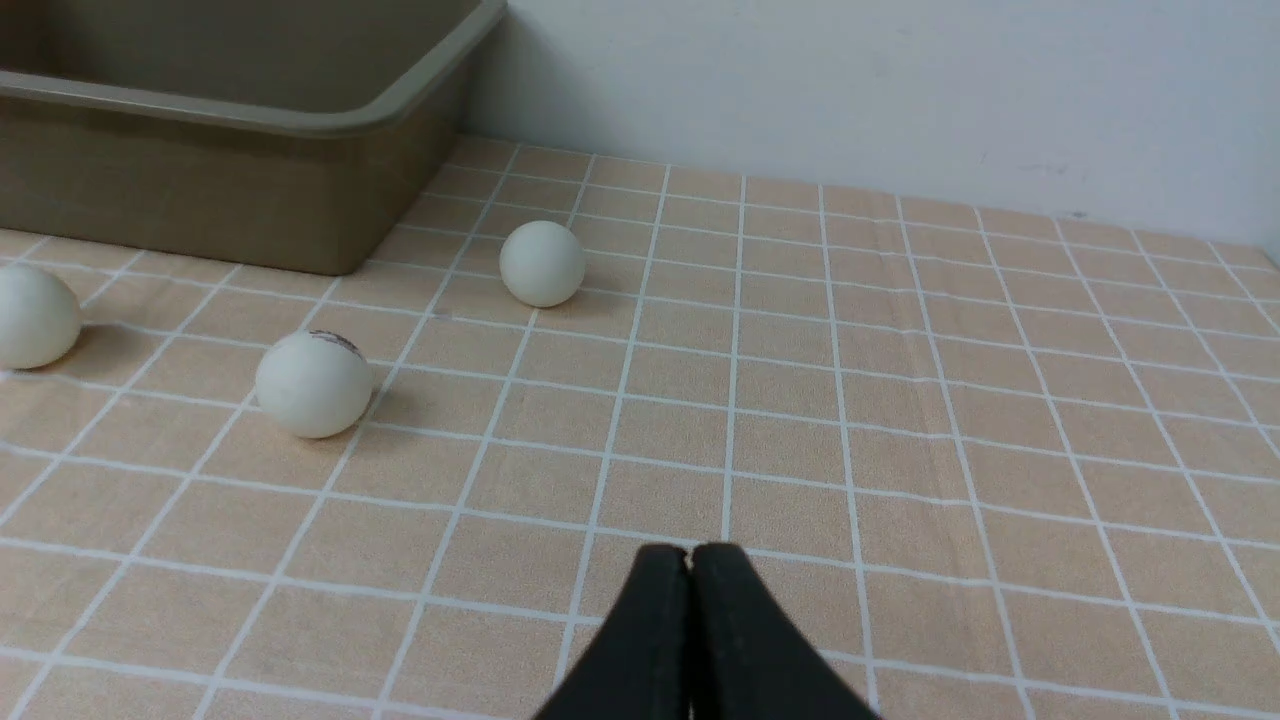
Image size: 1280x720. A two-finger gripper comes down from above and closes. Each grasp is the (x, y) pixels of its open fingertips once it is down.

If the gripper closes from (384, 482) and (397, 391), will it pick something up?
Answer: No

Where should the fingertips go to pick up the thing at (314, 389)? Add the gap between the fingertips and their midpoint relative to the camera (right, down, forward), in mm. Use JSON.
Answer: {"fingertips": [[231, 440], [404, 390]], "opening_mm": 64, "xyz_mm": [-128, 14, 344]}

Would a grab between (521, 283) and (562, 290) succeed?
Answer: No

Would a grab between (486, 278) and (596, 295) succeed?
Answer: Yes

